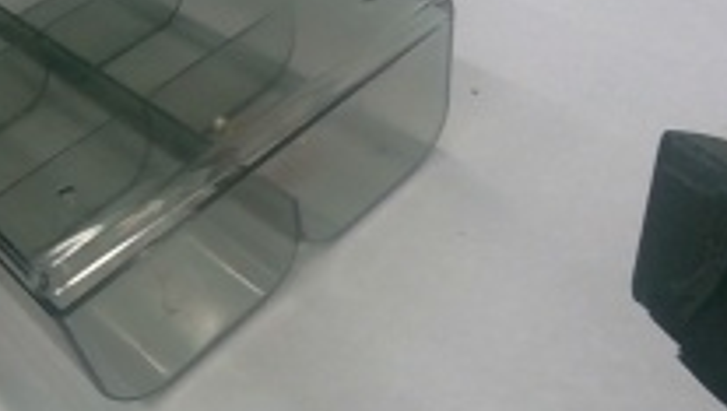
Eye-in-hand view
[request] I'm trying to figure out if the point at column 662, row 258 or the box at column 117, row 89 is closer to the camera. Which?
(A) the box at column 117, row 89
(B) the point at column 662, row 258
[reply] B
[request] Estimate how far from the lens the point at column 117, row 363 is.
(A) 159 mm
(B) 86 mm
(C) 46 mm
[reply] A
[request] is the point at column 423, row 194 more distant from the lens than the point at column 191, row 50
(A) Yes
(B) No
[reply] B
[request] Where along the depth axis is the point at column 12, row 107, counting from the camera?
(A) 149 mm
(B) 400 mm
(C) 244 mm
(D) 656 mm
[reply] C
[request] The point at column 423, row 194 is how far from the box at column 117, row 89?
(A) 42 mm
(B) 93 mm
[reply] B
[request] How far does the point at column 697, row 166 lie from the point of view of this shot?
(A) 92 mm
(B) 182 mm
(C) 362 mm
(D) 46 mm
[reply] A
